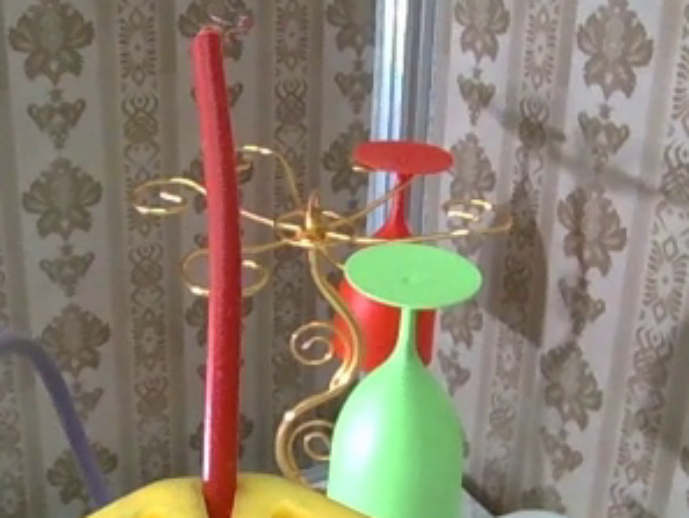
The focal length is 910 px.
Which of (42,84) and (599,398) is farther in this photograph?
(599,398)

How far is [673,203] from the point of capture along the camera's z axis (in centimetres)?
64.3

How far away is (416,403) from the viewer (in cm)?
54.0

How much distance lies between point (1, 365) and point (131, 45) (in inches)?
11.74

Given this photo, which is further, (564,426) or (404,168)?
(564,426)

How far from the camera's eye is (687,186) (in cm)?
62.9

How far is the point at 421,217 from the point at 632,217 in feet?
0.822

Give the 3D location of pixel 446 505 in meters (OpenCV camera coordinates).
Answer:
(0.058, 0.144, 0.561)

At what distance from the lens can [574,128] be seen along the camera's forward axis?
70.4 cm

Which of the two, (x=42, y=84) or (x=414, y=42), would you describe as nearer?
(x=42, y=84)

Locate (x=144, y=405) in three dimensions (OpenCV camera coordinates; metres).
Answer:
(-0.189, 0.138, 0.851)

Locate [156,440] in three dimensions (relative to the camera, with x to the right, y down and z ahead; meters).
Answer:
(-0.182, 0.174, 0.872)

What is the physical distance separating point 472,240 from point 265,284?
193 mm

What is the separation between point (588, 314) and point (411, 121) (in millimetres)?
233

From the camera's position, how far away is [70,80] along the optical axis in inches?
27.57

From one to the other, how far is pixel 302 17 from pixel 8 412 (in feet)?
1.425

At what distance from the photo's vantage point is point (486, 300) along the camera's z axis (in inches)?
33.04

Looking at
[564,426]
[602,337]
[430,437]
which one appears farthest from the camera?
[564,426]

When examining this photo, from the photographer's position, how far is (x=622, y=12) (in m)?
0.643

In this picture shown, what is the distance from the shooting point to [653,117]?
2.107 ft

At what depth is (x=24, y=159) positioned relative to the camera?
2.312ft

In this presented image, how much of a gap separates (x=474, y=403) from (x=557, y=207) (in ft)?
0.758

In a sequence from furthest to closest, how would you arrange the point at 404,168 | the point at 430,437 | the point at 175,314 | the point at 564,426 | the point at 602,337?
the point at 175,314
the point at 564,426
the point at 602,337
the point at 404,168
the point at 430,437
